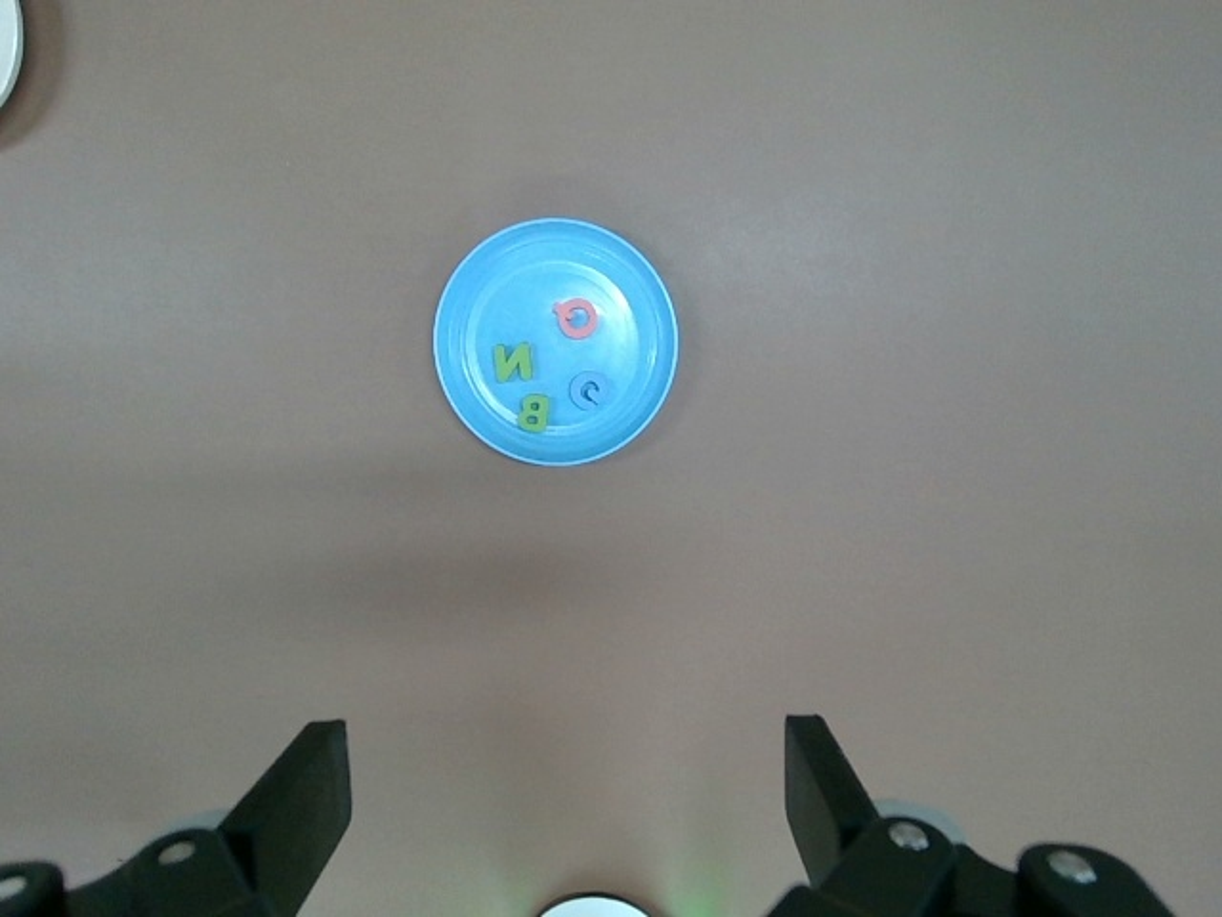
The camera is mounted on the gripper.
Input: Tell me if the blue plate is wider than 360 mm. (Y/N)
Output: N
Input: depth from camera for the blue plate
A rough figure will do.
Output: 613 mm
